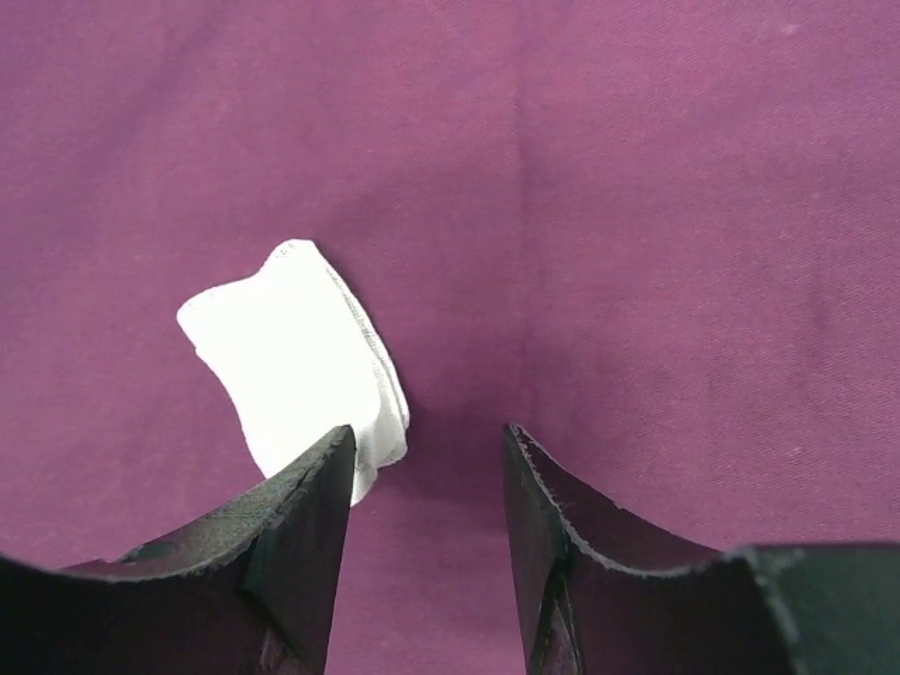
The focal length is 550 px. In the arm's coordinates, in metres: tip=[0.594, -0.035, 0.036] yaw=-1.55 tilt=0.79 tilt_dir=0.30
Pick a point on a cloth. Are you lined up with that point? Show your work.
Cloth: pixel (291, 345)
Going straight down, the gripper lands at: (441, 422)
Error right in the picture ≈ -0.046 m
Error up in the picture ≈ 0.022 m
Picture right, in the arm's axes = (cos(yaw), sin(yaw)) = (cos(-1.55), sin(-1.55)) = (0.021, -1.000)
Picture up, in the arm's axes = (-sin(yaw), cos(yaw)) = (1.000, 0.021)
Move = error right * picture right + error up * picture up = -0.046 * (0.021, -1.000) + 0.022 * (1.000, 0.021) = (0.021, 0.046) m
Target = tip + move = (0.594, -0.035) + (0.021, 0.046) = (0.615, 0.011) m
Distance to move = sqrt(0.021^2 + 0.046^2) = 0.051 m
Lined up (within 0.02 m)? 0.051 >= 0.02, so no
